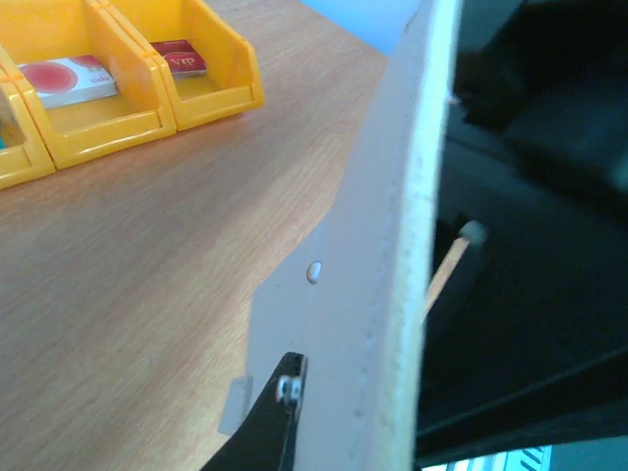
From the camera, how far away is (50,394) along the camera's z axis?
0.879 feet

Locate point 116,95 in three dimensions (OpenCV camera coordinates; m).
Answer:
(-0.226, -0.160, 0.442)

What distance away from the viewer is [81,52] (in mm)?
441

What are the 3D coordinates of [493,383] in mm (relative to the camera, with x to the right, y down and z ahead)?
(31, 25, 67)

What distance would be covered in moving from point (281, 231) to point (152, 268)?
13.1 cm

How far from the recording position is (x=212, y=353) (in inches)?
12.54

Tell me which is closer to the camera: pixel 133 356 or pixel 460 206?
pixel 460 206

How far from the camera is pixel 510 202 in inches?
2.50

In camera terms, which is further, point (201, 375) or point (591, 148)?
point (201, 375)

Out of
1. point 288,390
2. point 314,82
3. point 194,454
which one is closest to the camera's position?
point 288,390

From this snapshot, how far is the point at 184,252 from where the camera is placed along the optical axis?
36.2 centimetres

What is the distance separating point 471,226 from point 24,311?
337 millimetres

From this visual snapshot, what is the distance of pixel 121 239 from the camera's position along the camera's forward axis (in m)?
0.350

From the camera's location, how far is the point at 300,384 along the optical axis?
0.268 ft

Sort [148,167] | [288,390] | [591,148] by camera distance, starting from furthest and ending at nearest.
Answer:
[148,167] > [288,390] > [591,148]

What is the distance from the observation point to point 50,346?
0.284m

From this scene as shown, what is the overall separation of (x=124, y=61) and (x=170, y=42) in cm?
12.3

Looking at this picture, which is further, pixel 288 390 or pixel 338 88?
pixel 338 88

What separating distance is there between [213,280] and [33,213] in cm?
16.6

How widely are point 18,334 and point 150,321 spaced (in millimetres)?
90

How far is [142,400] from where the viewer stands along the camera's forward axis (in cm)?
28.3

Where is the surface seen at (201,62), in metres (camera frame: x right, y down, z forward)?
(-0.144, -0.222, 0.498)

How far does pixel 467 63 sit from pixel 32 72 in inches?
19.07
